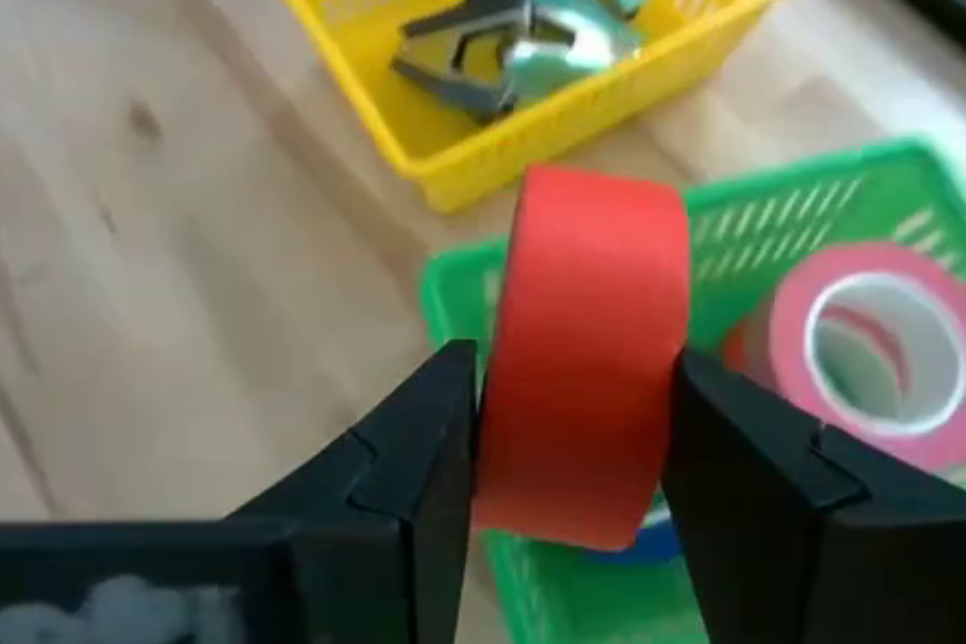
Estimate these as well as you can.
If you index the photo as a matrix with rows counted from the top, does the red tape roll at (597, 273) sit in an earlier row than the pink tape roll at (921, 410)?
Yes.
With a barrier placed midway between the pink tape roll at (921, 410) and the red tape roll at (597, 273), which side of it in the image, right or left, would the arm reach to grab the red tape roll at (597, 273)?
Left.
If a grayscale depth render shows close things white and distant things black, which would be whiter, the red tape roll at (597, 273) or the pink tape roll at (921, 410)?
The red tape roll.
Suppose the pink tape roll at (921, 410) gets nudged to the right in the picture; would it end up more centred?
No.
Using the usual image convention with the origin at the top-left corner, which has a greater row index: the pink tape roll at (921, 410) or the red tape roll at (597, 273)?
The pink tape roll.
